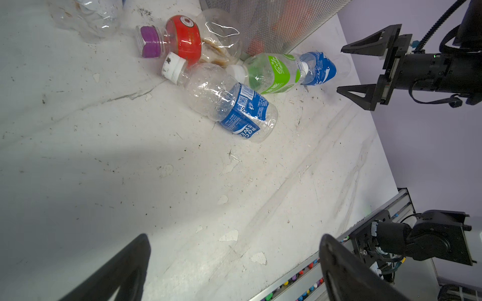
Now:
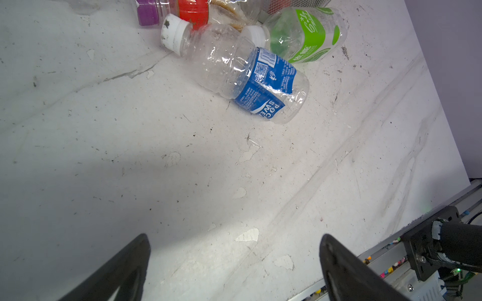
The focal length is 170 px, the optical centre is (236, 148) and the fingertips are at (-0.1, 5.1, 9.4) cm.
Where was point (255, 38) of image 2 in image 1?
[237, 75]
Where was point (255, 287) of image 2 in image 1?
[235, 281]
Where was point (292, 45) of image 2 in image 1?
[265, 82]
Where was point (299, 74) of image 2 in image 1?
[270, 105]
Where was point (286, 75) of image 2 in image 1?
[261, 106]
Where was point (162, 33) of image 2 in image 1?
[163, 67]
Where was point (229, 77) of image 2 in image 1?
[217, 105]
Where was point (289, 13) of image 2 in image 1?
[263, 58]
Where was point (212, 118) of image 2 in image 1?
[200, 136]
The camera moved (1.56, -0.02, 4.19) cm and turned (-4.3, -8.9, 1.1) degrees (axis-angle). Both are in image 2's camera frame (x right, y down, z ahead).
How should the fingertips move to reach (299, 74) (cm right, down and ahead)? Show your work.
Same point in image 1: (270, 105)
Lens distortion: small
Corrected for the turn = (270, 105) rotated by (4.3, 8.9, -1.1) degrees = (299, 88)
Parallax in y = 88 − 74 = 14 px
Pixels from centre = 88 − 148 = -60 px
Depth = (focal length × move down − pixels from centre × move ahead) ÷ parallax = (170 × (-0.02) − (-60) × 4.19) ÷ 14 = (-3.4 − (-251.4)) ÷ 14 = 248 ÷ 14 = 17.7 cm
Right of the camera ≈ 6.5 cm
Down from the camera ≈ -7.2 cm
Offset = (right, down, depth) − fingertips = (6.5, -7.2, 17.7) − (-0.1, 5.1, 9.4) = (6.6, -12.3, 8.3) cm
Would closing now pinch that exact spot? no
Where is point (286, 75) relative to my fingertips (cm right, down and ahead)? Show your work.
Same point in image 1: (261, 106)
Lens distortion: small, but non-square pixels can throw off triangulation
Estimated depth ≈ 18.0 cm
Right of the camera ≈ 5.3 cm
Down from the camera ≈ -7.2 cm
Offset = (right, down, depth) − fingertips = (5.3, -7.2, 18.0) − (-0.1, 5.1, 9.4) = (5.4, -12.3, 8.6) cm
Would closing now pinch that exact spot? no
